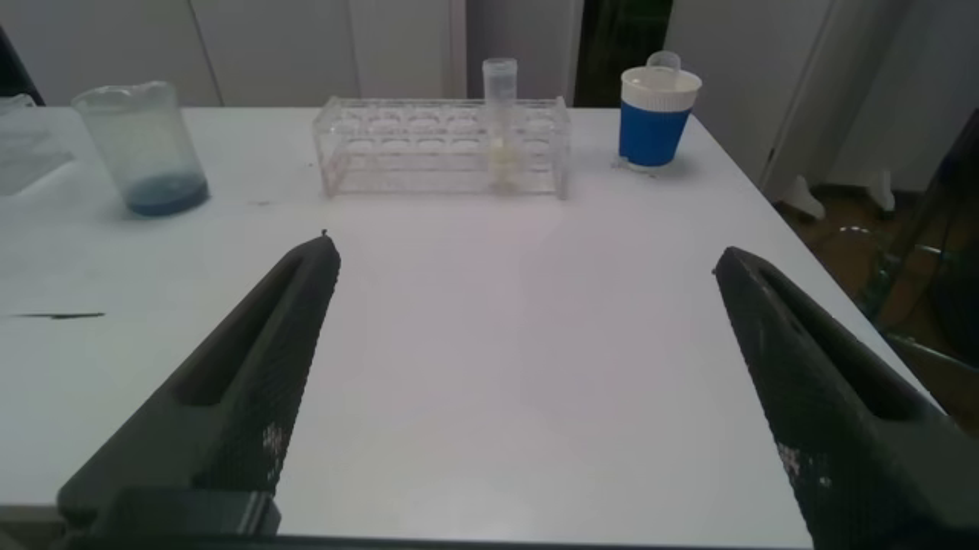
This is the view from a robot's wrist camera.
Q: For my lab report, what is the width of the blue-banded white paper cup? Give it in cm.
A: 6.7
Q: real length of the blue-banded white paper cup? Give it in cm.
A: 11.5
